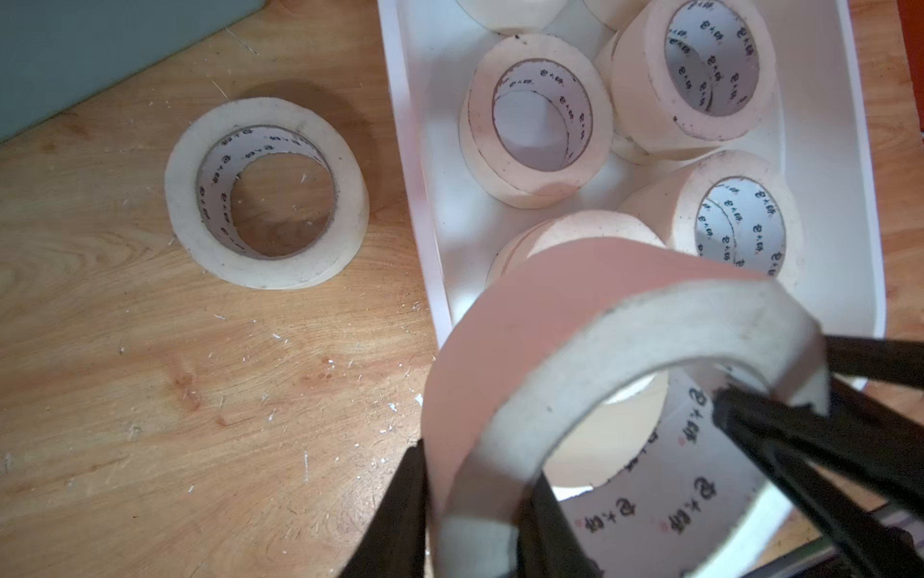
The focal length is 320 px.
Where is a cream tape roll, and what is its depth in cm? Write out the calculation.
Pixel: (248, 129)
Edges: (250, 98), (282, 288)
Apparent size = √((282 - 250)² + (288 - 98)²) = 193 px
True size ≈ 11.4 cm
Depth = focal length × true size / apparent size = 320 × 11.4 / 193 = 18.9 cm
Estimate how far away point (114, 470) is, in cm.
21.4
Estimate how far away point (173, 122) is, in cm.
22.6
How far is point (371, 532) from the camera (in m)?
0.06
